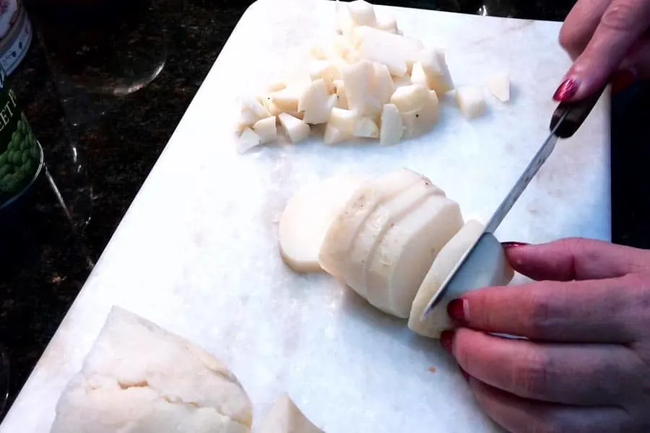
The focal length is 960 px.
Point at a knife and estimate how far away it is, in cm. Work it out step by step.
Position in the image: (488, 242)
Endpoints: (423, 318), (603, 86)
Span in the image = sqrt((603 - 423)^2 + (318 - 86)^2) = 294 px
True span ≈ 14.5 cm
Distance from the camera = focal length * true span / span in the image = 960 * 14.5 / 294 = 47.3 cm
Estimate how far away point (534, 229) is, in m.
0.54
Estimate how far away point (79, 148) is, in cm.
63.8
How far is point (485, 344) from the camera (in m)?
0.45
